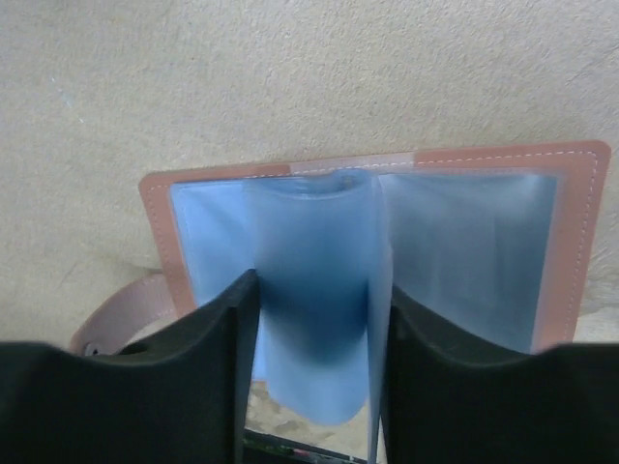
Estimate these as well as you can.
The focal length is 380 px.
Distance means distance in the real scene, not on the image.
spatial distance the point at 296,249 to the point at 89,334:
7.8cm
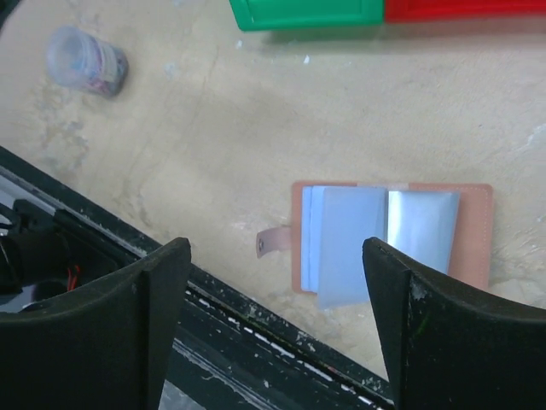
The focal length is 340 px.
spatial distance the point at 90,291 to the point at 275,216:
23.8cm
